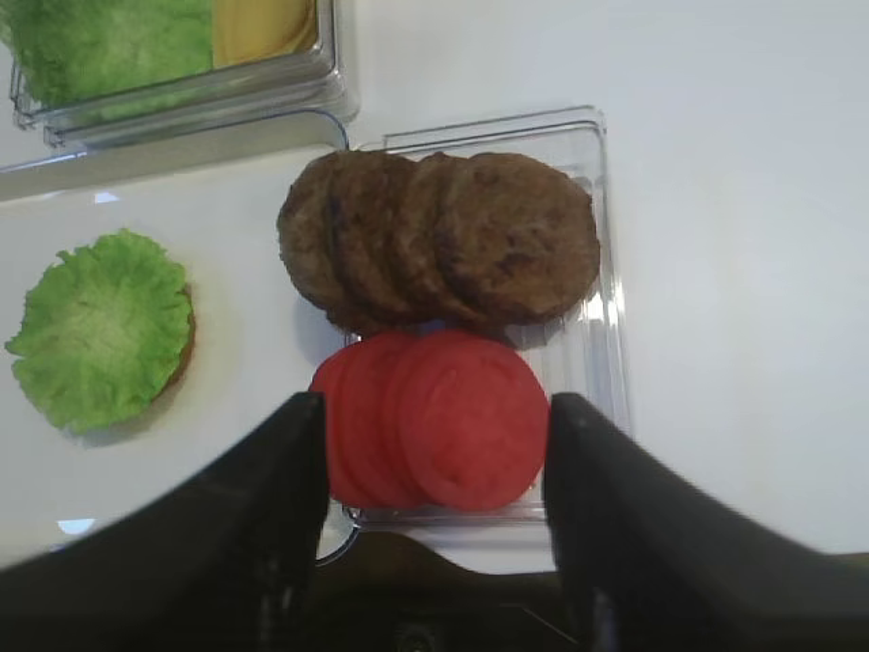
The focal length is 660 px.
- axial distance tip to the lettuce at column 101, row 340: 9.8 inches
- measured depth of the red slice at column 475, row 406: 12.4 inches
- TCP lateral offset to the red slice at column 475, row 406: right 0.8 inches
- the lettuce at column 101, row 340 lateral side: left
